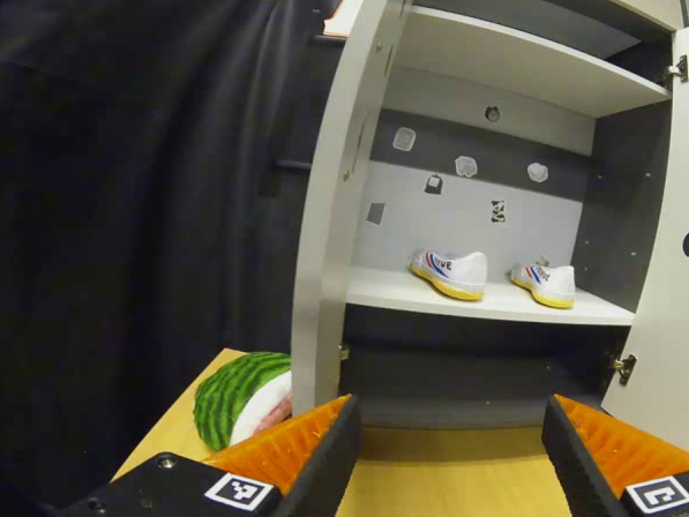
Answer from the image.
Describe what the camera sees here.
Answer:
An open cabinet with white and dark grey surfaces stands on a light wooden surface, with a pair of white shoes on its shelf and several stickers on its back panel. A green striped item that looks like a watermelon cushion lies to the left in front of a black curtain. Two orange gripper fingers reach in from the bottom of the view.
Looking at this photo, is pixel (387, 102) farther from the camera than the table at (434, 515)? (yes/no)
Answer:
yes
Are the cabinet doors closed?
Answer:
No, the cabinet doors are open.
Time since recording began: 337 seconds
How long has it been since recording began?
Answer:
337 seconds
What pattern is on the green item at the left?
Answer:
Dark and light green watermelon-like stripes
